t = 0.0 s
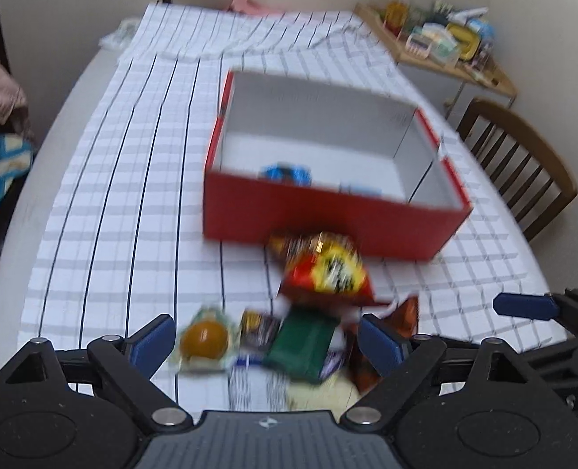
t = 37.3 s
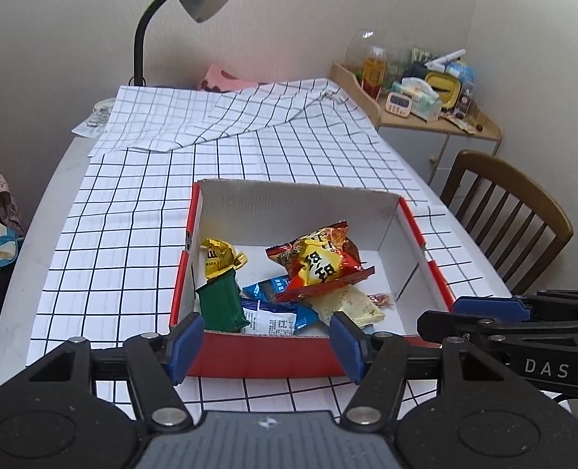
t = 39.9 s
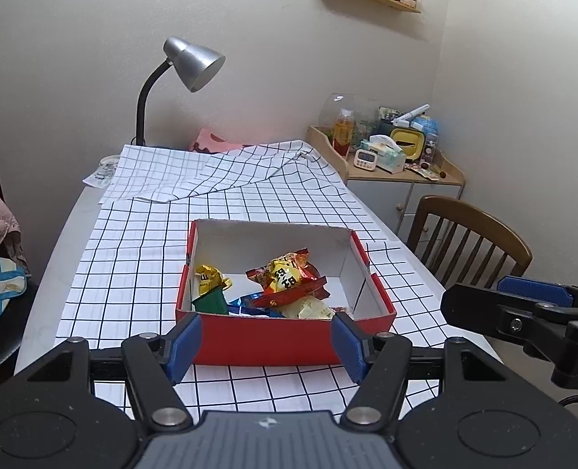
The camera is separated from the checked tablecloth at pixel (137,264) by 57.4 cm.
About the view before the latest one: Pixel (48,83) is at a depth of 78.1 cm.
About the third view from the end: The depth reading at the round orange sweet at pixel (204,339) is 26.4 cm.
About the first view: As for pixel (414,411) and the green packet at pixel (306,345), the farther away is the green packet at pixel (306,345).
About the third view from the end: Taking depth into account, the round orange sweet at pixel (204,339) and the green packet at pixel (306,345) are 9.0 cm apart.
